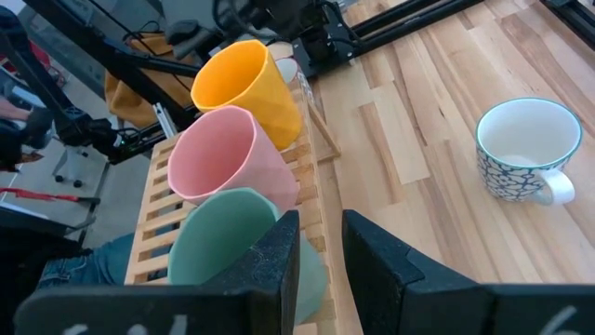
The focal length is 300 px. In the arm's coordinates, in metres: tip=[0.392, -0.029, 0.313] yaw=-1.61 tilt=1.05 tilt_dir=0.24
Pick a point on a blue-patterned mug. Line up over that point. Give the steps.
Blue-patterned mug: pixel (530, 130)
Spot straight below the gripper: (425, 331)
Gap right in the picture ≈ 0.160 m
Gap up in the picture ≈ 0.173 m
Picture right, in the arm's axes = (cos(yaw), sin(yaw)) = (cos(-1.61), sin(-1.61)) = (-0.039, -0.999)
Picture up, in the arm's axes = (-sin(yaw), cos(yaw)) = (0.999, -0.039)
Move = gap right · picture right + gap up · picture up = 0.160 · (-0.039, -0.999) + 0.173 · (0.999, -0.039) = (0.167, -0.167) m
Target = tip + move = (0.392, -0.029) + (0.167, -0.167) = (0.559, -0.196) m
Distance to move = √(0.167² + (-0.167)²) = 0.236 m
Lined up before the move (within 0.02 m)? 0.236 ≥ 0.02, so no
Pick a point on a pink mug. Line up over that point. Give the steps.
Pink mug: pixel (226, 157)
Spot straight below the gripper: (425, 331)
Gap right in the picture ≈ -0.124 m
Gap up in the picture ≈ 0.127 m
Picture right, in the arm's axes = (cos(yaw), sin(yaw)) = (cos(-1.61), sin(-1.61)) = (-0.039, -0.999)
Picture up, in the arm's axes = (-sin(yaw), cos(yaw)) = (0.999, -0.039)
Move = gap right · picture right + gap up · picture up = -0.124 · (-0.039, -0.999) + 0.127 · (0.999, -0.039) = (0.132, 0.119) m
Target = tip + move = (0.392, -0.029) + (0.132, 0.119) = (0.524, 0.090) m
Distance to move = √(0.132² + 0.119²) = 0.178 m
Lined up before the move (within 0.02 m)? 0.178 ≥ 0.02, so no
